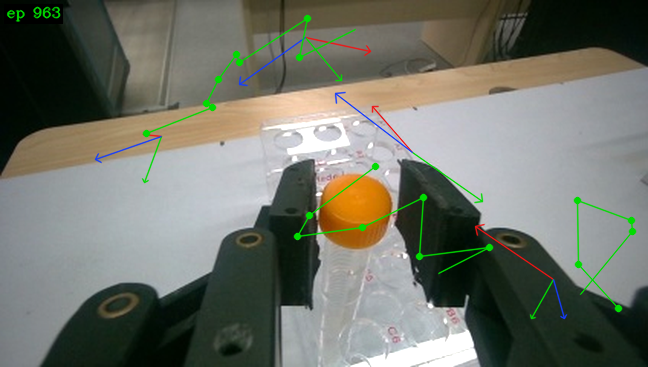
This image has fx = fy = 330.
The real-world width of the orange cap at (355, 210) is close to 0.7 in.
